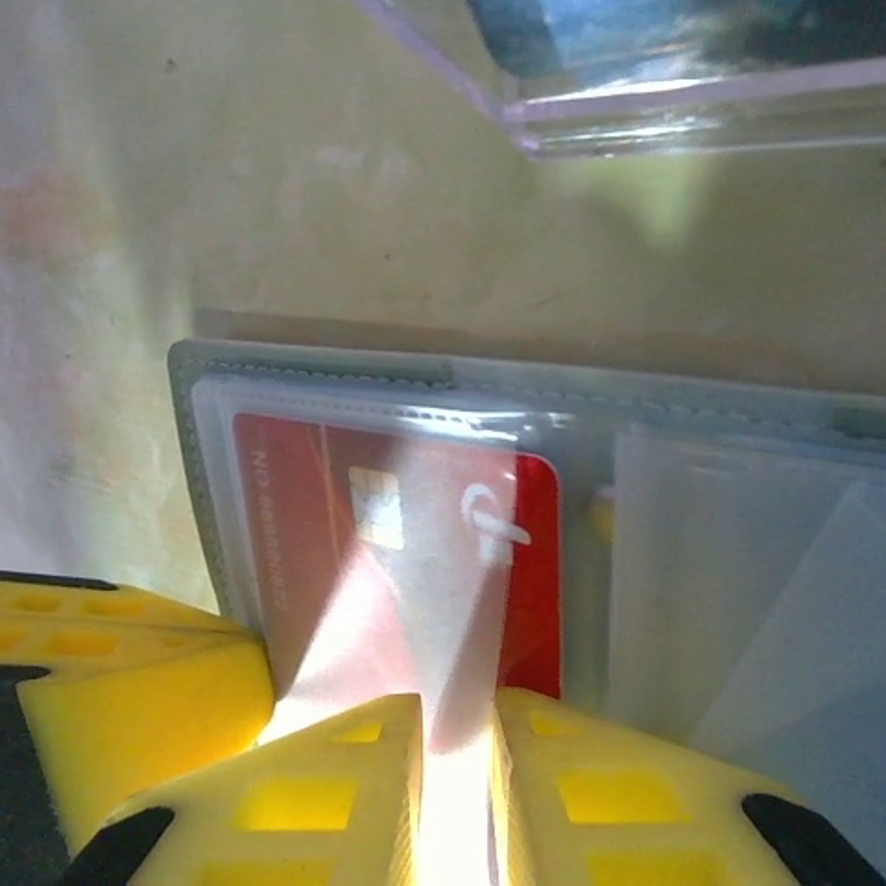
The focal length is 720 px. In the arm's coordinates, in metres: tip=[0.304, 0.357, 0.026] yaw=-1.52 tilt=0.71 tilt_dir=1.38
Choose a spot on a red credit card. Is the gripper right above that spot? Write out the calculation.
Red credit card: at (407, 549)
Spot straight below the gripper: (470, 714)
Gap right in the picture ≈ -0.010 m
Gap up in the picture ≈ 0.022 m
Picture right, in the arm's axes = (cos(yaw), sin(yaw)) = (cos(-1.52), sin(-1.52)) = (0.051, -0.999)
Picture up, in the arm's axes = (-sin(yaw), cos(yaw)) = (0.999, 0.051)
Move = gap right × picture right + gap up × picture up = -0.010 × (0.051, -0.999) + 0.022 × (0.999, 0.051) = (0.021, 0.011) m
New position = tip + move = (0.304, 0.357) + (0.021, 0.011) = (0.325, 0.368) m
Distance to move = √(0.021² + 0.011²) = 0.024 m
Lined up (within 0.02 m)? 0.024 ≥ 0.02, so no
